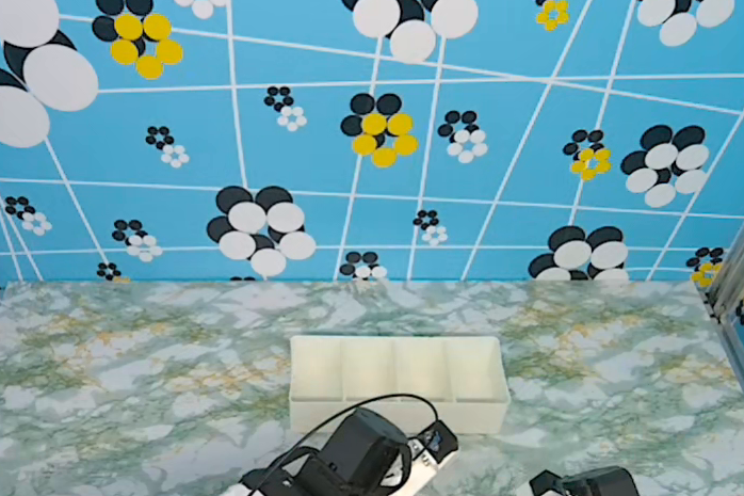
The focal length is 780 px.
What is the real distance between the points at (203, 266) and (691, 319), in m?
0.759
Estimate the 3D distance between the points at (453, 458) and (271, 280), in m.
0.561
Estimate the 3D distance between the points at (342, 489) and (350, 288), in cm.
61.3
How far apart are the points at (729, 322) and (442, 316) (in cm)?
47.4
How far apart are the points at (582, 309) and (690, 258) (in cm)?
18.4
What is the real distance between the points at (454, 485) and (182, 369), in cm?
42.0
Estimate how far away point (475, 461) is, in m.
1.041
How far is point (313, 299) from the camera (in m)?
1.230
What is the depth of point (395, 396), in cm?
64.9
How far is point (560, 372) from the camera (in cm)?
113.5
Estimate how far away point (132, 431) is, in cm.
107.7
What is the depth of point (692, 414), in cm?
108.6
